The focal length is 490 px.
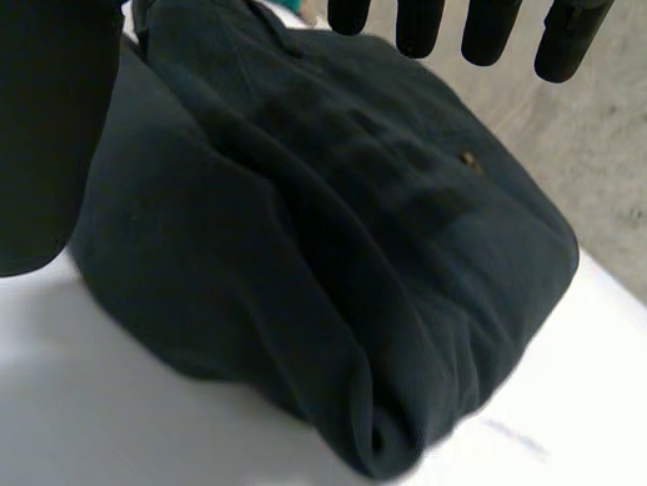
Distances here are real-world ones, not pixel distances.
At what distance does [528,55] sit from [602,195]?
0.21m

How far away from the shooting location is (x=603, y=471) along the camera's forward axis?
23.0cm

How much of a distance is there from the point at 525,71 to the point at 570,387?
0.51 meters

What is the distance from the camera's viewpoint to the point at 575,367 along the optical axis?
0.996 ft

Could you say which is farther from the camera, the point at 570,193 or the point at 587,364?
the point at 570,193

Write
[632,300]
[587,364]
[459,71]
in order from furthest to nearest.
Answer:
1. [459,71]
2. [632,300]
3. [587,364]

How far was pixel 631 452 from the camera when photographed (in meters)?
0.26

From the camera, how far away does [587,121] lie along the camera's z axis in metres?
0.62

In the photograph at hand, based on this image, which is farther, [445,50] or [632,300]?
[445,50]

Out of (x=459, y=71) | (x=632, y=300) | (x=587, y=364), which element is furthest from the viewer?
(x=459, y=71)

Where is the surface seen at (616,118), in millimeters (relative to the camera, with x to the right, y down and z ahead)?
(367, -156, 605)

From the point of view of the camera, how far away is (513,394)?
235mm

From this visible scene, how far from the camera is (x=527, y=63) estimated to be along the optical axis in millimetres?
654

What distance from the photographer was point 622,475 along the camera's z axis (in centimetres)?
23.9

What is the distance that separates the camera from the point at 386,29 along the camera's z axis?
0.76 meters

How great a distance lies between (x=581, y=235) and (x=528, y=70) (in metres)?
0.23

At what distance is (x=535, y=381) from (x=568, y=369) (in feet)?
0.18

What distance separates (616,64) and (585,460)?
54.7 centimetres

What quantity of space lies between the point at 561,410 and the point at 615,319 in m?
0.25

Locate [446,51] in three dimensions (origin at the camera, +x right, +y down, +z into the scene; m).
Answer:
(0.181, -0.281, 0.714)

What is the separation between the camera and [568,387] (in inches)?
10.84

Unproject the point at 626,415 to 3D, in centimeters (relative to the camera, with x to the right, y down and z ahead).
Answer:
(18.3, 10.4, 29.5)
